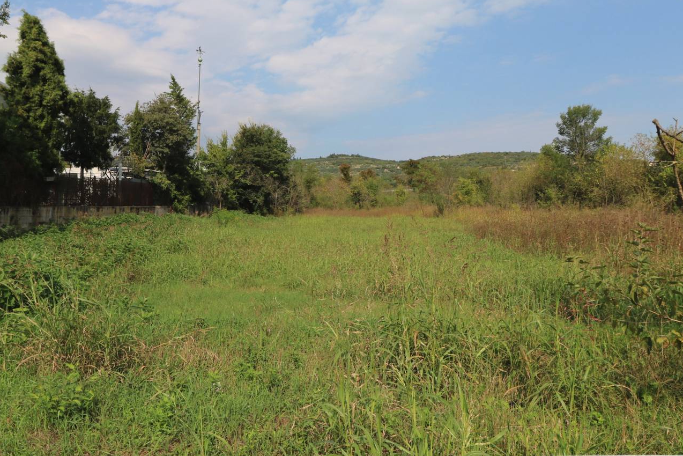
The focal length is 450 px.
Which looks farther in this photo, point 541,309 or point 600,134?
point 600,134

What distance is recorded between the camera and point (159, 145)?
18.9 meters

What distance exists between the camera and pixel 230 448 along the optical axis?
2.45 meters

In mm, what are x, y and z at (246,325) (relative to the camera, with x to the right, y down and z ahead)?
(-999, 993, 4641)

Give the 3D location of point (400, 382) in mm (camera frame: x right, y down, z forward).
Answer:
(393, 1048, 3206)

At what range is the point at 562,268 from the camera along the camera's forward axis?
22.2 feet

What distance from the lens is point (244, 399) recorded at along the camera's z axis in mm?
2984

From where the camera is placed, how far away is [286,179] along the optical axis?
85.7ft

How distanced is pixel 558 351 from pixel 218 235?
32.9ft

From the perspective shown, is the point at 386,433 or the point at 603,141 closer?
the point at 386,433

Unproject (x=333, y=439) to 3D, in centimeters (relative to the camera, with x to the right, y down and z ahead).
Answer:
(-5, 110, 244)

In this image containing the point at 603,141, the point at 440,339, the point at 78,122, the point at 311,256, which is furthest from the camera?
the point at 603,141

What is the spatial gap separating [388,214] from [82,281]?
69.5 feet

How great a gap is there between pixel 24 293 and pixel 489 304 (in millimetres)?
4661

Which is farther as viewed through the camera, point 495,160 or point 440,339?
point 495,160

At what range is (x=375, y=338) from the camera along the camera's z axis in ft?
12.7

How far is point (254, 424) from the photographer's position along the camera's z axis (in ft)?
8.93

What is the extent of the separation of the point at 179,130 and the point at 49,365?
1743 cm

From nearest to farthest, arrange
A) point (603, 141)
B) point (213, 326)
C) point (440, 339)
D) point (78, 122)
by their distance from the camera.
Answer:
point (440, 339), point (213, 326), point (78, 122), point (603, 141)

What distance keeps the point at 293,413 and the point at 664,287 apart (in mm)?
2740

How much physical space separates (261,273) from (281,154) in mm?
18575

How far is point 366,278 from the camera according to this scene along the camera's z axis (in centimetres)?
651

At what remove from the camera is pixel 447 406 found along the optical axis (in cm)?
268
